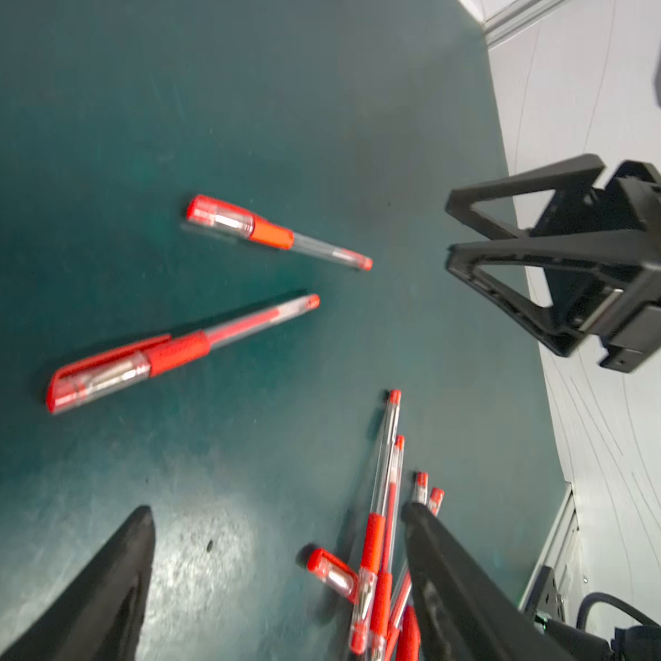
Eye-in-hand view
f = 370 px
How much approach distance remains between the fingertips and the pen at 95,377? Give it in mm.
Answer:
51 mm.
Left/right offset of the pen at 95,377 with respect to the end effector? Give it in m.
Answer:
Left: 0.068 m.
